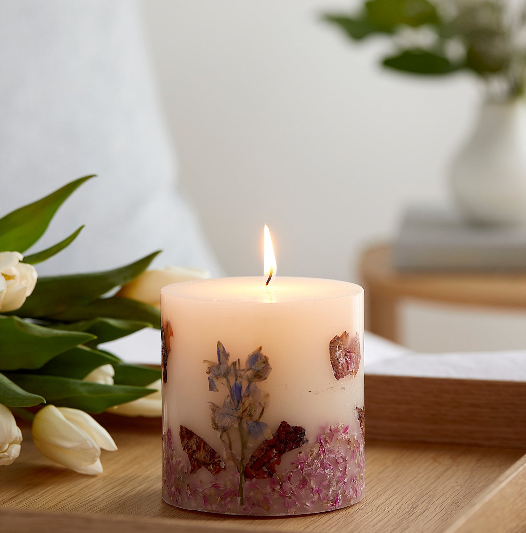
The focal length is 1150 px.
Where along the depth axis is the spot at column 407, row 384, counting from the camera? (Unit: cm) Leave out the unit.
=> 69.0
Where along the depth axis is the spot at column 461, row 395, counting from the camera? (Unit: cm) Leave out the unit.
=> 67.9
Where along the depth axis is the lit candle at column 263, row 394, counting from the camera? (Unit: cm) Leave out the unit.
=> 54.4
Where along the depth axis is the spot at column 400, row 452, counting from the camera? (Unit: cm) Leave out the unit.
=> 66.5
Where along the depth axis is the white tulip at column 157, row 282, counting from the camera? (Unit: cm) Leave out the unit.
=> 65.9
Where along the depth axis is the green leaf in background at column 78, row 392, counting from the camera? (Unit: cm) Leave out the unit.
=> 61.4
